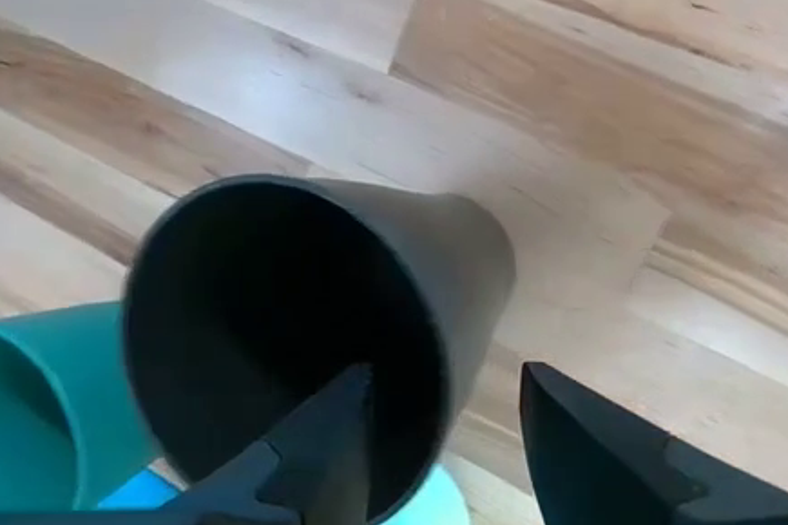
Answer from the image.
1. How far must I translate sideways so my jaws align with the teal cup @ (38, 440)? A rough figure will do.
My estimate is 6 in left.
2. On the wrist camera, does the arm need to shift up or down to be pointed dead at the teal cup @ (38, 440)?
Move the hand down.
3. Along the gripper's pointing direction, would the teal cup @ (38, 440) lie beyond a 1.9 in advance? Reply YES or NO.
YES
